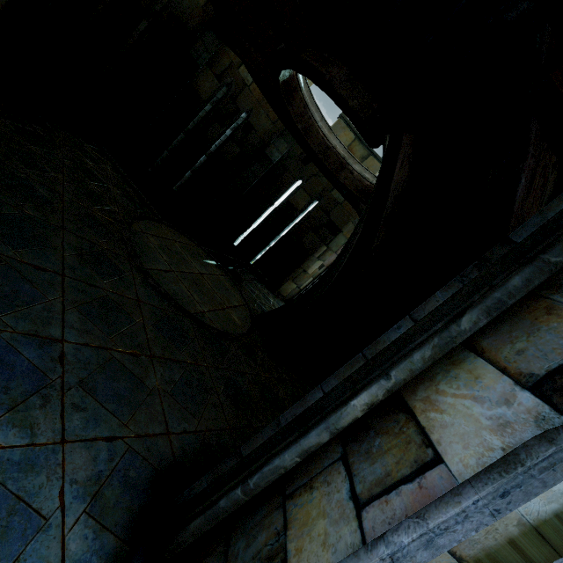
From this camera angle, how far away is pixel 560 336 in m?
1.20

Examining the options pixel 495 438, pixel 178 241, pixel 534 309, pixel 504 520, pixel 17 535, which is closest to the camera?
pixel 504 520

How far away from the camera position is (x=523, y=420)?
1.06 meters

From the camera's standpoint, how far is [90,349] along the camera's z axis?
2.77 meters

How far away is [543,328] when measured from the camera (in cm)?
129

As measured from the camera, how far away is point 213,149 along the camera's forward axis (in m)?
9.03

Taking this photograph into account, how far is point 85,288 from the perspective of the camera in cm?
329

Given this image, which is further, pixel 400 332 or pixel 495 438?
pixel 400 332

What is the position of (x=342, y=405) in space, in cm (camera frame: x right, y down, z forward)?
(37, 74, 169)

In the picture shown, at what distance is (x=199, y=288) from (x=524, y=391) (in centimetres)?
535

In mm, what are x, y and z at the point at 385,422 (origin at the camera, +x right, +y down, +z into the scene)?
(563, 763, 1521)

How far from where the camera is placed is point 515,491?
91 centimetres

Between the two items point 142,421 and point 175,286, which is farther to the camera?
point 175,286

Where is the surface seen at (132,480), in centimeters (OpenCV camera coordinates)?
(-118, 158, 223)

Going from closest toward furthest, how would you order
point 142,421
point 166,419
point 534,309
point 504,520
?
point 504,520 → point 534,309 → point 142,421 → point 166,419

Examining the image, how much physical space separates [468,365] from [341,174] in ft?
21.2

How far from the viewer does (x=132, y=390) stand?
111 inches

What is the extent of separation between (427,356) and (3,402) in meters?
2.79

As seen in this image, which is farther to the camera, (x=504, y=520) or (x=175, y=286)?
(x=175, y=286)

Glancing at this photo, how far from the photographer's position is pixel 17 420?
1933mm

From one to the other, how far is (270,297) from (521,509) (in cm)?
900

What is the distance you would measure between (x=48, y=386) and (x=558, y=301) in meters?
3.37

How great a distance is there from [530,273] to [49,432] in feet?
10.6
